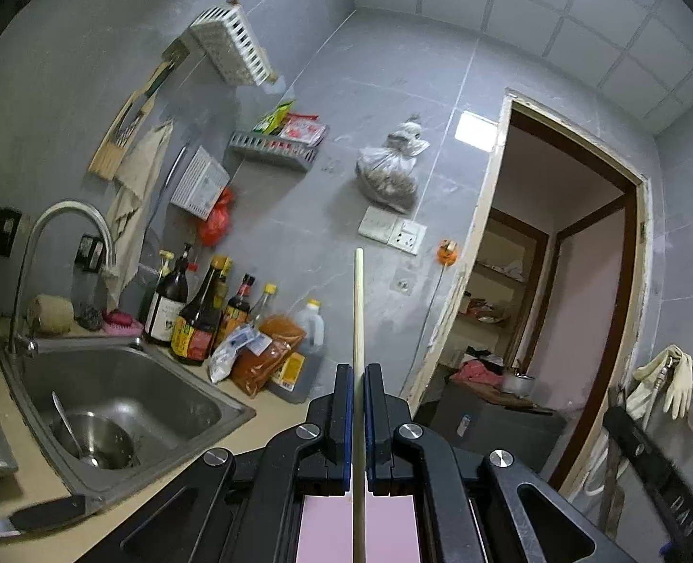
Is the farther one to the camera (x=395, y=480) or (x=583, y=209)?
(x=583, y=209)

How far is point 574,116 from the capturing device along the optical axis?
0.771m

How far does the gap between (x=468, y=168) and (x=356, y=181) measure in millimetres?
342

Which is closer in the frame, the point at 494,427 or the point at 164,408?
the point at 164,408

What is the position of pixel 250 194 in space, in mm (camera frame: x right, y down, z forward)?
(-298, -273, 858)

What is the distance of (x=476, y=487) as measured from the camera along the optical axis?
0.056m

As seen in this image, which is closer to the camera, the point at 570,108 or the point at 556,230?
the point at 570,108

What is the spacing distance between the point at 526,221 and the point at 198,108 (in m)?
2.186

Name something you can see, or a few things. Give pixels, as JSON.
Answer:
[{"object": "clear plastic oil jug", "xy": [307, 344]}, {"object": "metal spoon", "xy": [66, 421]}, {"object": "round steel bowl", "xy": [96, 442]}]

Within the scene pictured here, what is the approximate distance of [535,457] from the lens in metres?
0.955

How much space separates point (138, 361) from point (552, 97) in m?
1.593

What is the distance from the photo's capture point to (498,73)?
83.0cm

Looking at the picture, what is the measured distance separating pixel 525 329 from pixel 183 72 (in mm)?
2259

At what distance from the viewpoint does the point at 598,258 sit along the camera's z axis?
1.184 m

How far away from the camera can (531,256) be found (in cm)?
193.6

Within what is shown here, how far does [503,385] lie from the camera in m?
1.339

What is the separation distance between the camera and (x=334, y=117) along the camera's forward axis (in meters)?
0.864

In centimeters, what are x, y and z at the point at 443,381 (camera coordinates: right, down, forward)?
(67.4, 69.0, 188.6)
